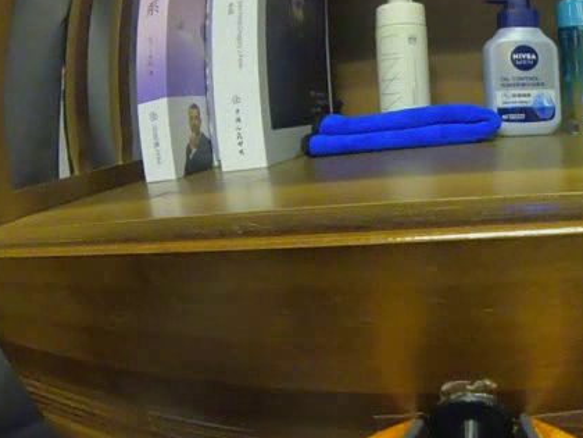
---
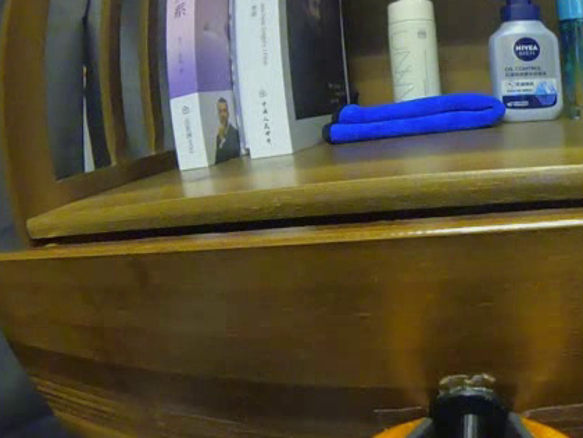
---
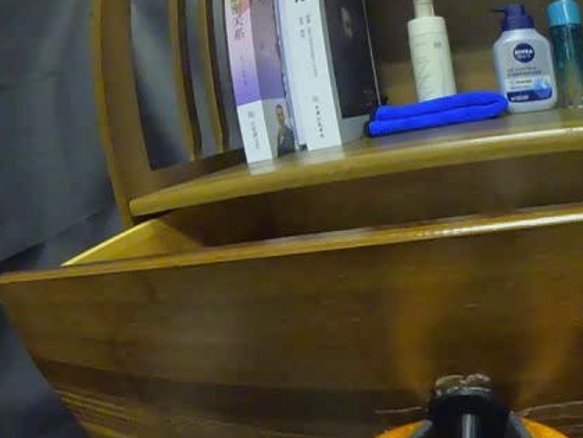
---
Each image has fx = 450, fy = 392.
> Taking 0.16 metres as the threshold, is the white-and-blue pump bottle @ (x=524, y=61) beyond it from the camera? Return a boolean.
True
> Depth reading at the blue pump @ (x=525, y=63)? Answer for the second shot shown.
0.321 metres
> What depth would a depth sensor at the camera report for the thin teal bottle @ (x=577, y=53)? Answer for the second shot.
0.311 metres
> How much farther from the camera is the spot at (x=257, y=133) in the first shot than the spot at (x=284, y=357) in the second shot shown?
0.139 metres
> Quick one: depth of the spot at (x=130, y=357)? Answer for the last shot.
0.191 metres
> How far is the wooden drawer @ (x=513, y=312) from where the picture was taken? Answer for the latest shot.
0.115 metres
